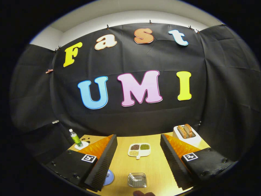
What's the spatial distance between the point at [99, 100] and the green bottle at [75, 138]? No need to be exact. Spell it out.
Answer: Forty-five centimetres.
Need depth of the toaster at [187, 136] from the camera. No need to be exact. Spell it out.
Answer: Thirty-eight centimetres.
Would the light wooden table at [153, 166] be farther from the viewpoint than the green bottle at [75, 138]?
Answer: No.
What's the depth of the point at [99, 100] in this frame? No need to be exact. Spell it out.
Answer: Seventy-nine centimetres.
